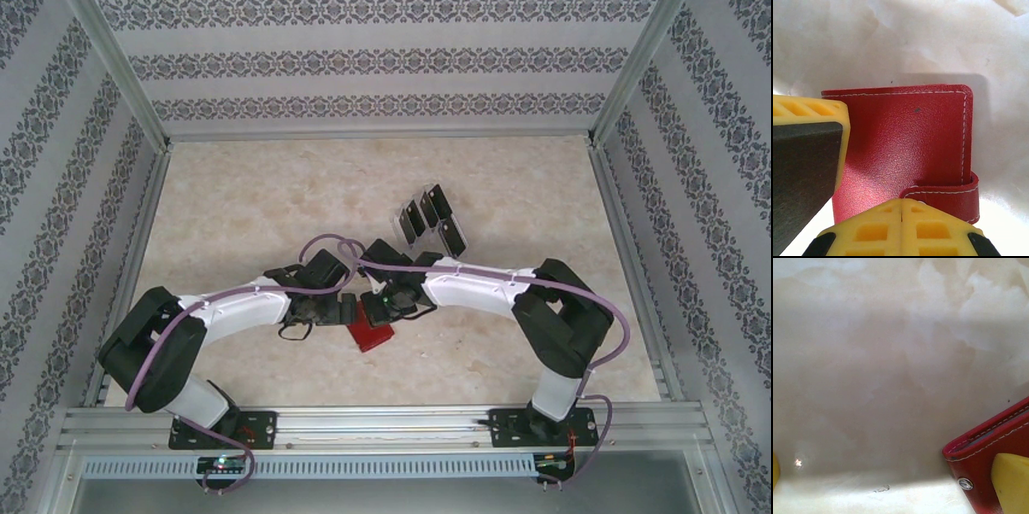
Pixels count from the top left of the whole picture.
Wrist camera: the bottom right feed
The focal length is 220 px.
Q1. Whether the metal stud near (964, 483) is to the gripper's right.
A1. yes

